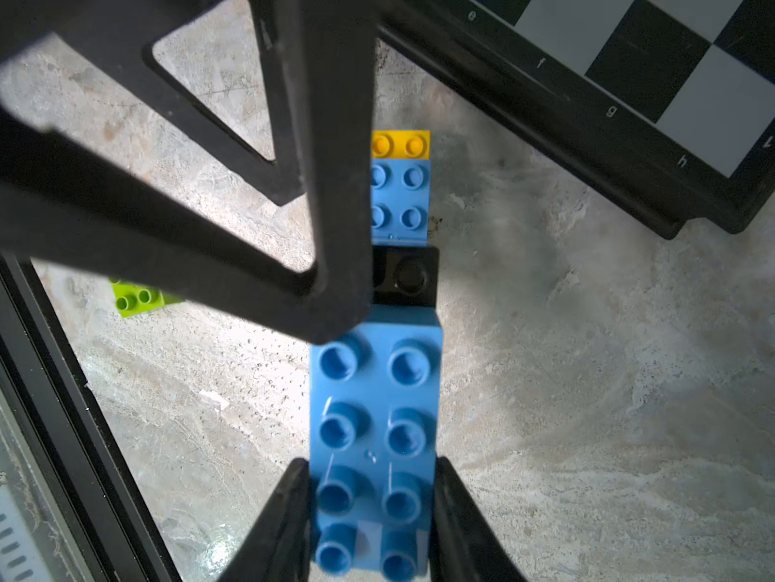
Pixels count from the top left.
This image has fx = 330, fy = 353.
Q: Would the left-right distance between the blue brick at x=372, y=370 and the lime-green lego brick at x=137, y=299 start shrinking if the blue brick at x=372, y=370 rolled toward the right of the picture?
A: no
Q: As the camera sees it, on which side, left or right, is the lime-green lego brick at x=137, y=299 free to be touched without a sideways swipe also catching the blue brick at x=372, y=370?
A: left
